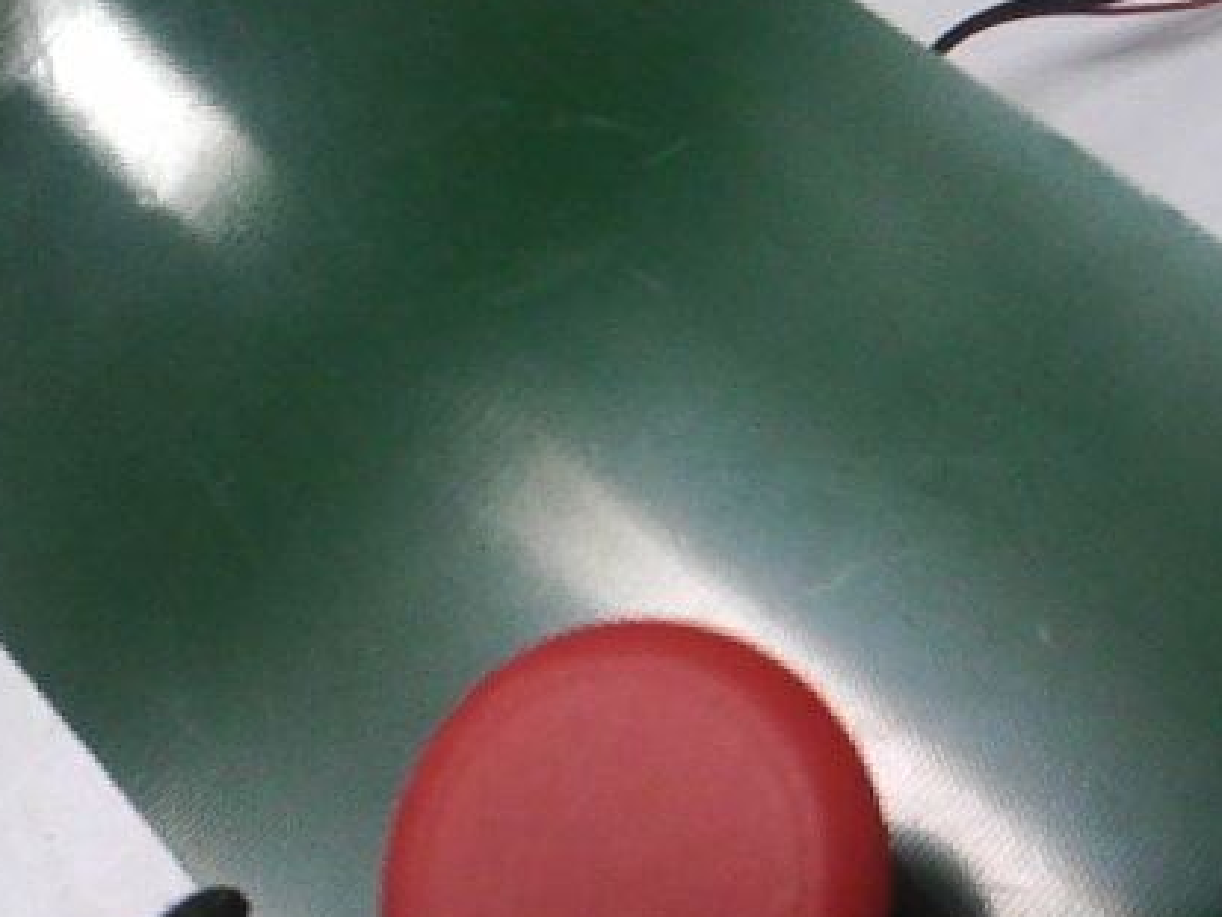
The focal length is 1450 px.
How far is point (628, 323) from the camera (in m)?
0.20
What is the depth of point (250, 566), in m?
0.20
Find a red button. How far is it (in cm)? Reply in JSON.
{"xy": [634, 882], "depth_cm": 9.2}
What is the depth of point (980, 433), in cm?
18.6
